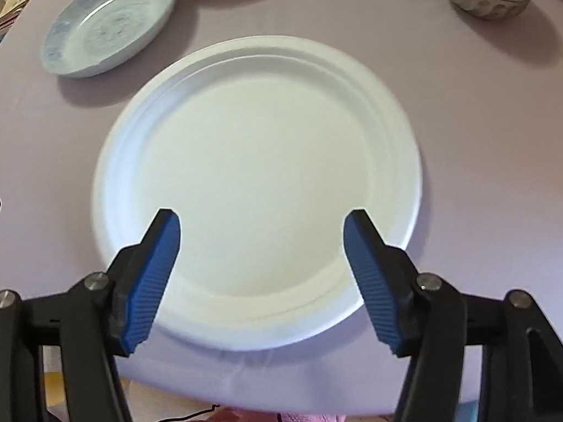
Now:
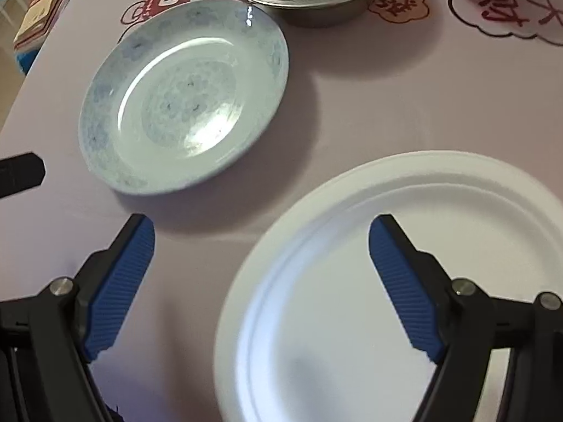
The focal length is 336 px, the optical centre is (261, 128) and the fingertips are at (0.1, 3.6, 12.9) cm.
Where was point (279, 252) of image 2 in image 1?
[141, 103]
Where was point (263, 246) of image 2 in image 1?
[133, 102]
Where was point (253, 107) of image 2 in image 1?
[152, 27]
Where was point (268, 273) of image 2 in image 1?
[133, 118]
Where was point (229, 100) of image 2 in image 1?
[139, 26]
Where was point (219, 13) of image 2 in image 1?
out of view
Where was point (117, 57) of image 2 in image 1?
[74, 6]
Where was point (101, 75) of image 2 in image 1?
[61, 17]
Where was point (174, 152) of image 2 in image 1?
[99, 57]
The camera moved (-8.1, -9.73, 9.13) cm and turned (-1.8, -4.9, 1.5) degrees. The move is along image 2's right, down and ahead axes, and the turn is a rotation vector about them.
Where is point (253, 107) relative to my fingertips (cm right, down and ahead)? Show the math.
Same point in image 1: (152, 27)
Lens distortion: too large to triangulate
Depth by eye ≈ 23.7 cm
Right of the camera = (x − centre x) × depth ÷ focal length = (253 − 261) × 23.7 ÷ 336 = -0.6 cm
Down from the camera = (y − centre y) × depth ÷ focal length = (107 − 128) × 23.7 ÷ 336 = -1.5 cm
From the fingertips = (right, down, depth) − fingertips = (-0.6, -1.5, 23.7) − (0.1, 3.6, 12.9) = (-0.7, -5.1, 10.8) cm
Is that point where the fingertips would close? no
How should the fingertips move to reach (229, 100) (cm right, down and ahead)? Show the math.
Same point in image 1: (139, 26)
Lens distortion: too large to triangulate
Depth by eye ≈ 24.8 cm
Right of the camera = (x − centre x) × depth ÷ focal length = (229 − 261) × 24.8 ÷ 336 = -2.4 cm
Down from the camera = (y − centre y) × depth ÷ focal length = (100 − 128) × 24.8 ÷ 336 = -2.1 cm
From the fingertips = (right, down, depth) − fingertips = (-2.4, -2.1, 24.8) − (0.1, 3.6, 12.9) = (-2.5, -5.7, 11.9) cm
Is that point where the fingertips would close? no
